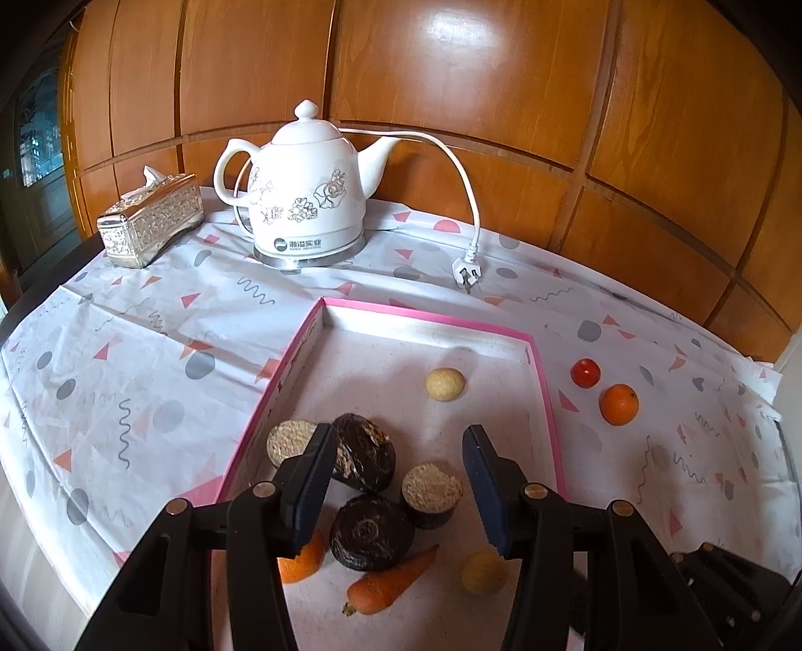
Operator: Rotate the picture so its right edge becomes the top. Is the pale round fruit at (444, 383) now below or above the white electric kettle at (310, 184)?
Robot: above
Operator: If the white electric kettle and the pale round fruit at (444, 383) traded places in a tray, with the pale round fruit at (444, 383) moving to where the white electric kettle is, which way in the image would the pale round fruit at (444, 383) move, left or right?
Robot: left
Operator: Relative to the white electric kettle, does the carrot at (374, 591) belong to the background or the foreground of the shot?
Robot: the foreground
